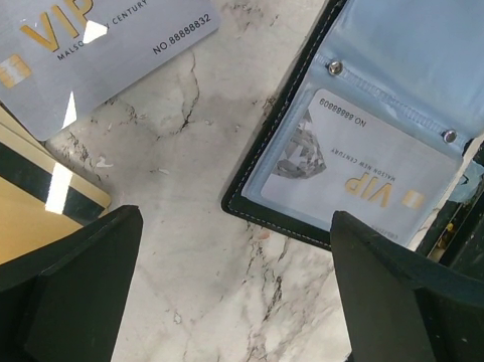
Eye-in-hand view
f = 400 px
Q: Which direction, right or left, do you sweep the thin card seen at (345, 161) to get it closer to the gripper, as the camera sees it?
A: left
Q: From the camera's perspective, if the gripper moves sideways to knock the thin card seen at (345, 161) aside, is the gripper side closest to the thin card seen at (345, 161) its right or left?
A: right
